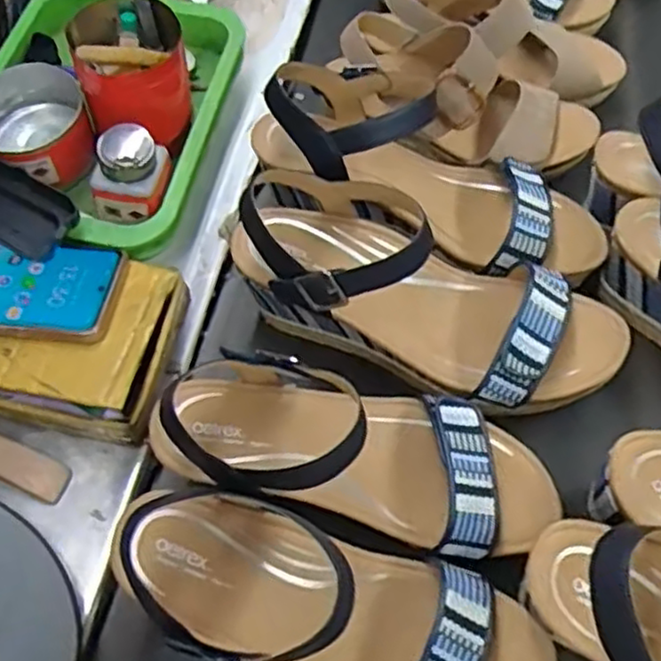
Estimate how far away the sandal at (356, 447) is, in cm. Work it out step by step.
Edges: (150, 418), (563, 512)
Actual size ~ 24.7 cm
Size in the image = sqrt((563 - 150)**2 + (512 - 418)**2) = 424 px
Focal length ~ 700 px
Depth = focal length * actual size / size in the image = 700 * 24.7 / 424 = 40.8 cm
